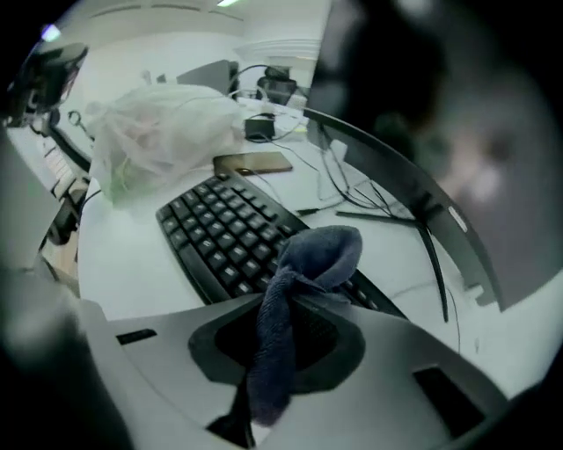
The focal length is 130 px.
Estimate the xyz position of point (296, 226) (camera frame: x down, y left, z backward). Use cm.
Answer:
(0.1, -1.9, -15.3)

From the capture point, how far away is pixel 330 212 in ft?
0.685

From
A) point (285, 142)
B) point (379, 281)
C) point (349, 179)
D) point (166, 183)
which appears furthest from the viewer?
point (285, 142)

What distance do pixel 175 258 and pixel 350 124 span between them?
0.302 meters

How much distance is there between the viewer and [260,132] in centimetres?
31.5

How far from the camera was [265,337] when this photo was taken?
0.270ft

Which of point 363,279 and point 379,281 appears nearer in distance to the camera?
point 363,279

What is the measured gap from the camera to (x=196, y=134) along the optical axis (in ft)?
0.570

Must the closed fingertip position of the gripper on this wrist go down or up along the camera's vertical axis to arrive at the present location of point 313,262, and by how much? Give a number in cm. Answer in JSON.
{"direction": "up", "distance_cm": 2.1}

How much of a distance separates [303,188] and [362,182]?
173 millimetres

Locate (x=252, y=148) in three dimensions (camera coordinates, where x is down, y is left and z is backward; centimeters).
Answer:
(-18.8, 6.8, -29.5)

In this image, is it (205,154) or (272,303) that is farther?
(205,154)

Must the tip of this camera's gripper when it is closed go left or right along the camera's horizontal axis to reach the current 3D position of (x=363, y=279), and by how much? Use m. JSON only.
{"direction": "right", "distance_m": 0.098}

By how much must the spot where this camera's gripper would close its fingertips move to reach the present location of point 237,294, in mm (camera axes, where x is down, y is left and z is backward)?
(8, 32, 0)

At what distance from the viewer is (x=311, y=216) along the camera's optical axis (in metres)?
0.198

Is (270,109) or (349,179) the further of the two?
(270,109)

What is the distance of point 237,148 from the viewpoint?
0.852ft

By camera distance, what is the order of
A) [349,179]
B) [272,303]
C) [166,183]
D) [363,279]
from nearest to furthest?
1. [272,303]
2. [363,279]
3. [166,183]
4. [349,179]

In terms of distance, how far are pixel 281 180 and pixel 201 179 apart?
0.145 metres

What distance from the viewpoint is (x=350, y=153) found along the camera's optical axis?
0.281 meters

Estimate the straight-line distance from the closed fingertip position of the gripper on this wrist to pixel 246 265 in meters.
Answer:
0.033

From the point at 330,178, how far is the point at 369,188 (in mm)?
107

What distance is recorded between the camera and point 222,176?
0.187 meters

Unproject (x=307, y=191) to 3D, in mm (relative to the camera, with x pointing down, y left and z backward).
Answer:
(-62, -48, -231)

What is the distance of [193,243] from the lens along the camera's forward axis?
127 mm

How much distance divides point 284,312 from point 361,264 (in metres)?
0.132

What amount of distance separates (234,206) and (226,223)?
1.03 inches
